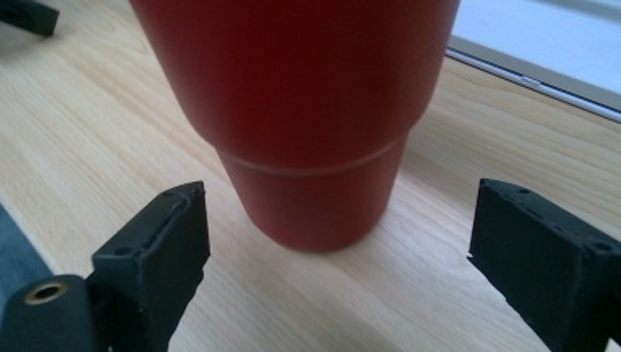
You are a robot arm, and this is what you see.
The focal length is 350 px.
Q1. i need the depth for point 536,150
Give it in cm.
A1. 18.3

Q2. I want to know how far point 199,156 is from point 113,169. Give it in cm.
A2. 4.8

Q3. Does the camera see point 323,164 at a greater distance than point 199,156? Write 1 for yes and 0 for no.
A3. 0

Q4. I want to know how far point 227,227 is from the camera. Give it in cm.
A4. 16.6

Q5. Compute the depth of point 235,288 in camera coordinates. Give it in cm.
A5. 14.9

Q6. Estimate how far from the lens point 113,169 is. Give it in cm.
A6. 19.1

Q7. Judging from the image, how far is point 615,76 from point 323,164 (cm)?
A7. 19.4

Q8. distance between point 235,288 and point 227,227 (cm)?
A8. 3.0

